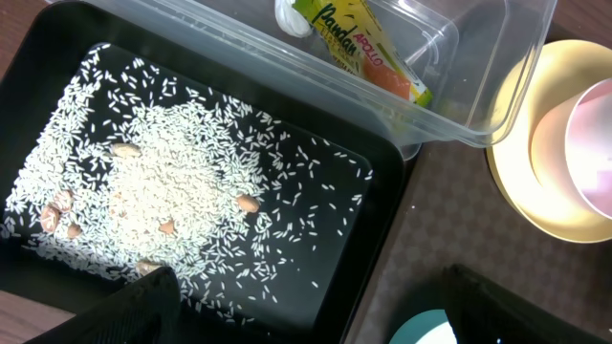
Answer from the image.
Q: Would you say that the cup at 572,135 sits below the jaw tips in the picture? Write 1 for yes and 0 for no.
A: 0
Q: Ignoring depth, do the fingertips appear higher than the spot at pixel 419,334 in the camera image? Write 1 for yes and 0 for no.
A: 1
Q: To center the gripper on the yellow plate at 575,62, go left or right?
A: right
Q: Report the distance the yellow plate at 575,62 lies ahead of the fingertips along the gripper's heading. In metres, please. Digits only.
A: 0.24
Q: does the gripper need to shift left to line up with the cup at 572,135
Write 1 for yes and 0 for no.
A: 0
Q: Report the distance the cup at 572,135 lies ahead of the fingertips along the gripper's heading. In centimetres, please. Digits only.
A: 19
